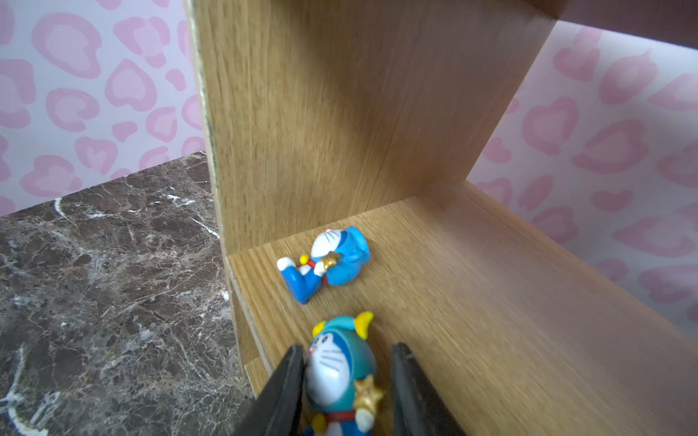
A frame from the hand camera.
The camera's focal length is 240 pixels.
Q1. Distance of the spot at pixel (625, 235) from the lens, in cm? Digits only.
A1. 32.3

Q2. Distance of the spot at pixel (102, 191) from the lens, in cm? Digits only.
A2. 37.7

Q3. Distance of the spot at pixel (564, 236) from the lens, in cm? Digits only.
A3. 35.9

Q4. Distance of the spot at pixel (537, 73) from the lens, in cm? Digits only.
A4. 30.1

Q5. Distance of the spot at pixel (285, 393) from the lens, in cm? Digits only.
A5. 6.9

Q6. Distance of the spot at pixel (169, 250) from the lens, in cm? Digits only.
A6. 33.1

